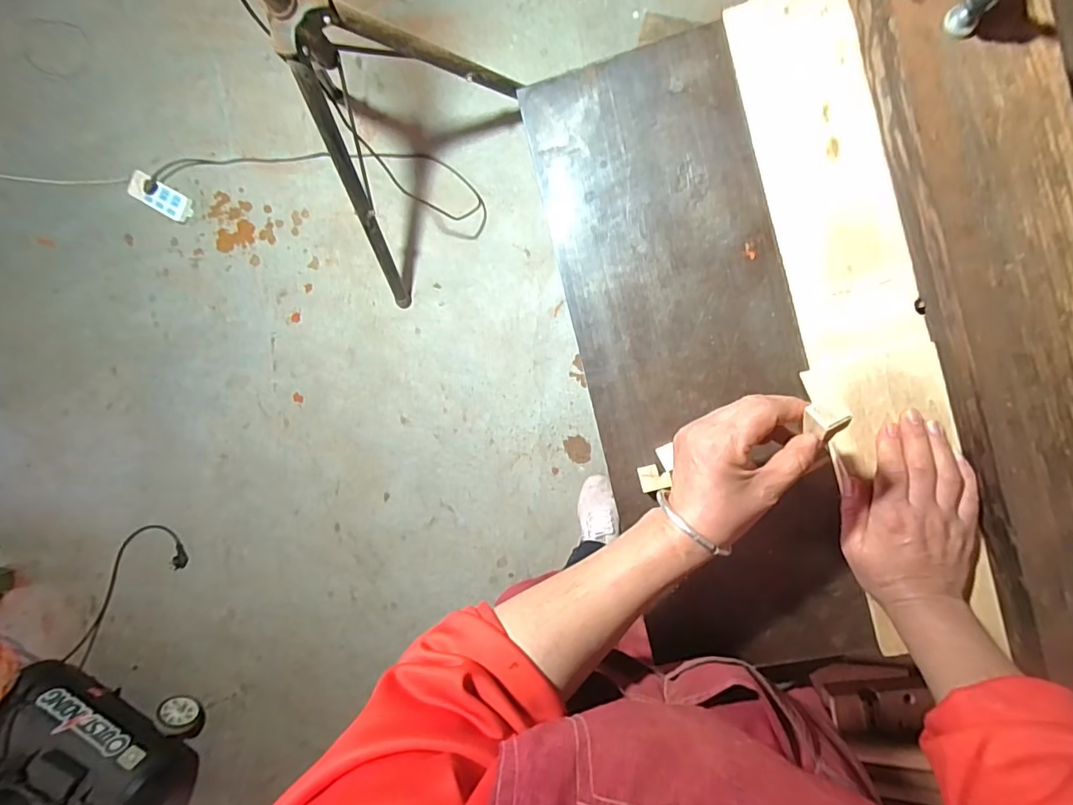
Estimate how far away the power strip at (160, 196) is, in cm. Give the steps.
Opposite edges: (129, 180), (192, 215)
True size: about 20.5 cm
Size in pixels = sqrt((192 - 129)^2 + (215 - 180)^2) = 72 px
Focal length: about 500 px
Distance from the camera = focal length * true size / size in pixels = 500 * 20.5 / 72 = 142.4 cm
